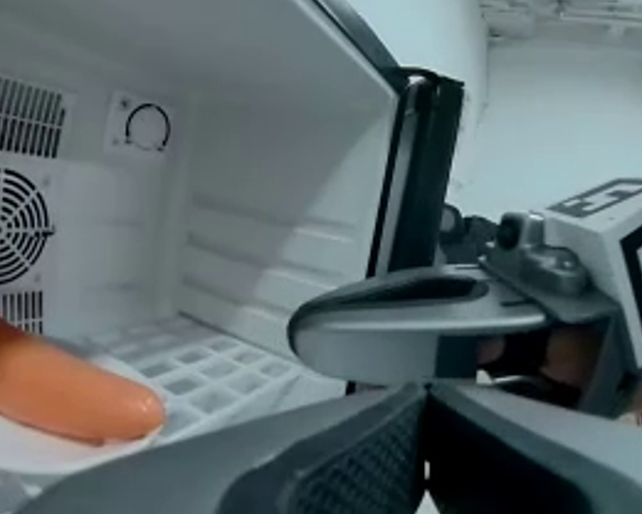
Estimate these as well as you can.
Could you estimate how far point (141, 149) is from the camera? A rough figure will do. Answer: roughly 33 cm
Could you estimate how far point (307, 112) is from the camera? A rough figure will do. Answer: roughly 30 cm
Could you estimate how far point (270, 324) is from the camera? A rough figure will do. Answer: roughly 33 cm
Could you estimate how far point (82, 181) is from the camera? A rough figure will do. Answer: roughly 29 cm
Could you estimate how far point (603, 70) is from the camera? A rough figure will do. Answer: roughly 242 cm
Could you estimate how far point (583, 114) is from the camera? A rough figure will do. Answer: roughly 257 cm
